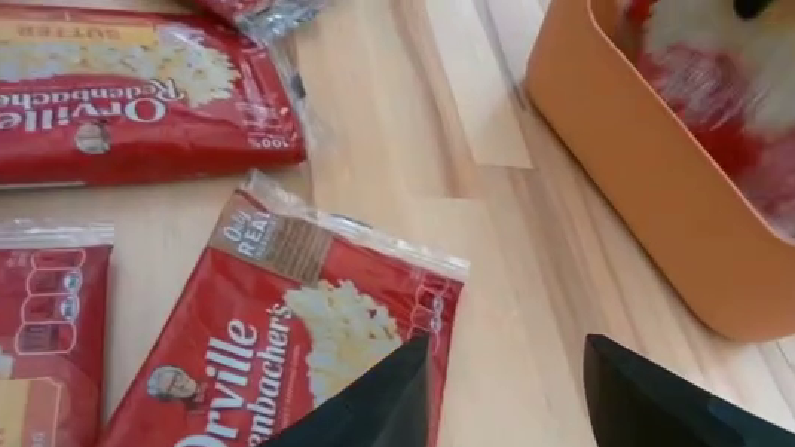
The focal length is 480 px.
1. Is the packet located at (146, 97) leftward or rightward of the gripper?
left
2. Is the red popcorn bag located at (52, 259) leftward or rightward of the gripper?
left
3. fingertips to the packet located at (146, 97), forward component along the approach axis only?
roughly 4.5 in
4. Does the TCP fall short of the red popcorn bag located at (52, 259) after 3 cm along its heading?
yes
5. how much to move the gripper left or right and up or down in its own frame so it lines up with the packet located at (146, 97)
5.7 in to the left, 2.1 in up
